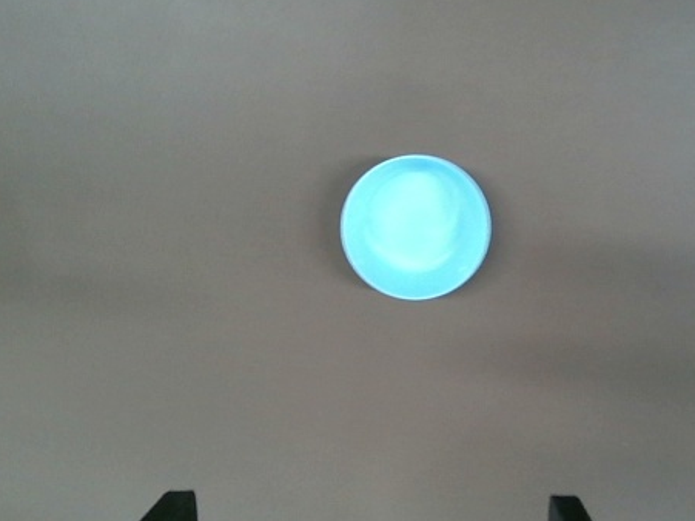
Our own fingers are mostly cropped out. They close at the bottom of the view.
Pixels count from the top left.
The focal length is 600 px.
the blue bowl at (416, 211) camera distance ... 52.4 cm
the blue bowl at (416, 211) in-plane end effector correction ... right 1.3 cm and up 8.6 cm
